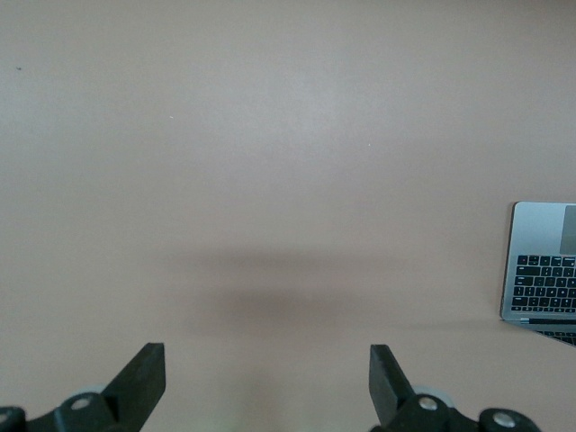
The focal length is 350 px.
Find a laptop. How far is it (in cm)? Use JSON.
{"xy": [538, 294], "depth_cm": 60.1}
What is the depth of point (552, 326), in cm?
60.7
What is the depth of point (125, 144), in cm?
58.0
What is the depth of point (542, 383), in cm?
62.7
